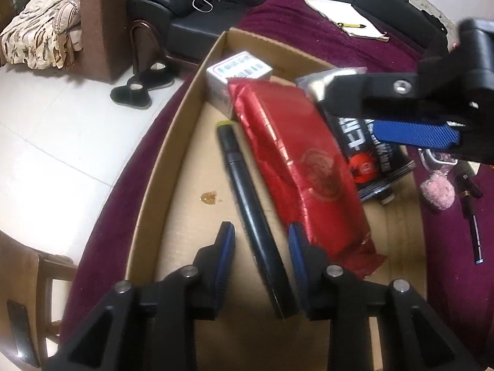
Q1. Suppose a robot must pull the pink fluffy charm, not push it, so it ends up further off-centre in the image. Which side of the pink fluffy charm should the gripper hold, right or left?
A. left B. right
A1. B

Q2. To get the black-and-silver packet @ 372,157 out of the picture by the longest sideways route, do I slide it left or right?
A. right B. left
A2. B

Q3. If a marble started at the black-and-silver packet @ 372,157 and rolled straight toward the left edge of the photo, would it cross the photo's centre line?
A. no B. yes
A3. B

Q4. Would the red foil packet @ 292,157 need a longer hook than the pink fluffy charm to pull it in to the camera?
A. no B. yes
A4. A

Q5. Suppose a person claims the pink fluffy charm is closer to the lens than the red foil packet @ 292,157. Is that person right or wrong?
A. wrong B. right
A5. A

